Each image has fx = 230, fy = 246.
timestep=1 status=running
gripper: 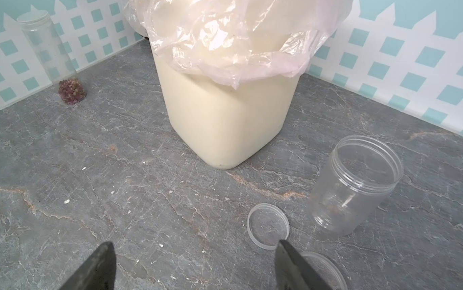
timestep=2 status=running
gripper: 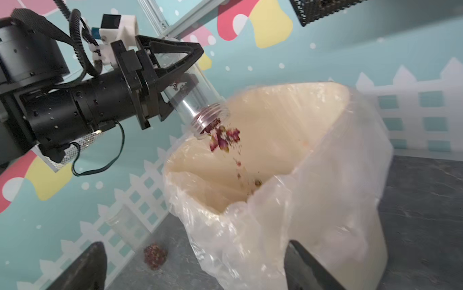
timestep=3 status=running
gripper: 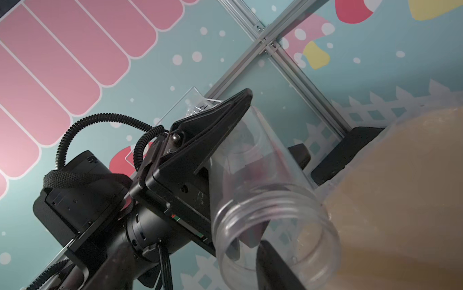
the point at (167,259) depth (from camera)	196 millimeters
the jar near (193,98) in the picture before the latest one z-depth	284 millimeters
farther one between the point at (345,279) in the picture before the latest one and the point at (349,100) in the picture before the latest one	the point at (345,279) in the picture before the latest one
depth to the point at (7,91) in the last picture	481 millimeters
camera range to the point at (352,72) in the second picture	506 millimeters
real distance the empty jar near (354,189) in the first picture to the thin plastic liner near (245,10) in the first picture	200 millimeters
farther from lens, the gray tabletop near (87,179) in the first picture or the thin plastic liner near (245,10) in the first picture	the gray tabletop
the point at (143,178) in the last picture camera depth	171 millimeters
